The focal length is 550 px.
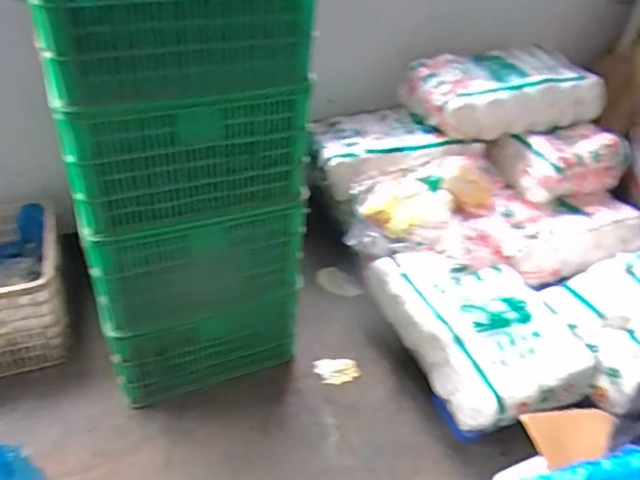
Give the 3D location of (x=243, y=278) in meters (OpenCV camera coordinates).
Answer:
(-0.181, 0.090, 1.293)

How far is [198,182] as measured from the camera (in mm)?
1029

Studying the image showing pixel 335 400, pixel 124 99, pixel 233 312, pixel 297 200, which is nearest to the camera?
pixel 124 99

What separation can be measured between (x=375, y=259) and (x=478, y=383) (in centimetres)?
44.8

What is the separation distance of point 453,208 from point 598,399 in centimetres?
57.2

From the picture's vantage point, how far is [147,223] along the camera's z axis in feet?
3.516

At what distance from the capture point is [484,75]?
1418 mm

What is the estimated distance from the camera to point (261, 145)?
101.3 centimetres

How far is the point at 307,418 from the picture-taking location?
4.754ft

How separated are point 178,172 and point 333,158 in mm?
524

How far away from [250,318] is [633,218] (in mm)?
1092

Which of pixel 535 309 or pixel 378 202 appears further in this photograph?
pixel 378 202

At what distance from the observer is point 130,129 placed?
0.847 m

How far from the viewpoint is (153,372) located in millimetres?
1381

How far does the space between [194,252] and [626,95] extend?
134.1cm

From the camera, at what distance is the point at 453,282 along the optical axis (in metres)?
1.385

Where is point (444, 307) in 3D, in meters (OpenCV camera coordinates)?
(0.304, 0.165, 1.335)

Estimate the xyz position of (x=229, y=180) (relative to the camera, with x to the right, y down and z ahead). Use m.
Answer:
(-0.177, -0.116, 1.070)

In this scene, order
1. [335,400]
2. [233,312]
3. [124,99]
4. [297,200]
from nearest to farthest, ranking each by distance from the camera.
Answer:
[124,99] < [297,200] < [233,312] < [335,400]

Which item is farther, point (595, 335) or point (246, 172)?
point (595, 335)

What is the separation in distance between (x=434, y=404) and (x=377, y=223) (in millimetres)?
499

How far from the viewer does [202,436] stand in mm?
1410
